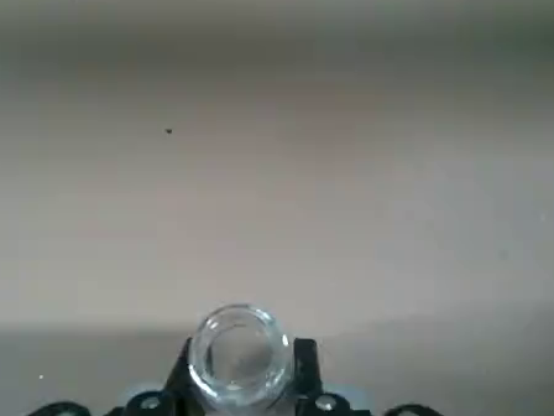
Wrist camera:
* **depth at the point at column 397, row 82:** 0.275 m
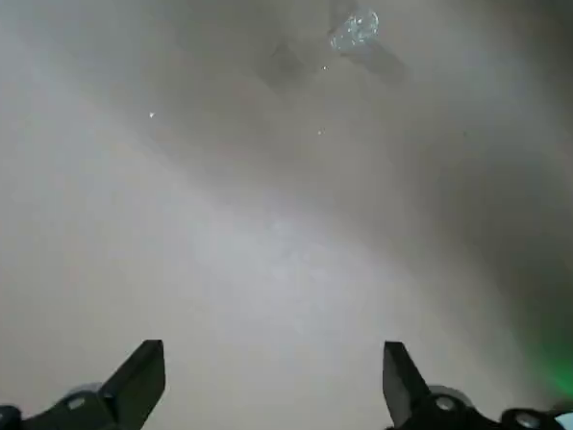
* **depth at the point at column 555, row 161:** 0.451 m
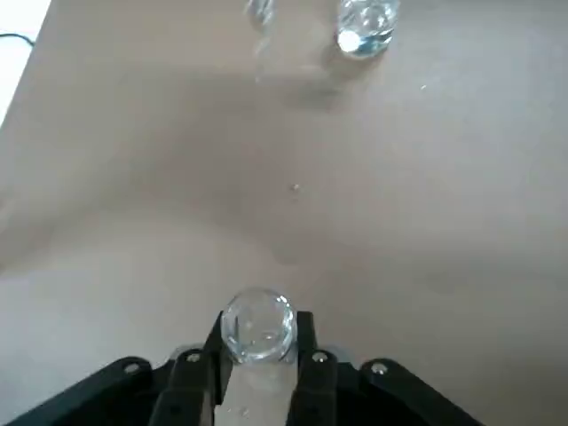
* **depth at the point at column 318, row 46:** 0.362 m
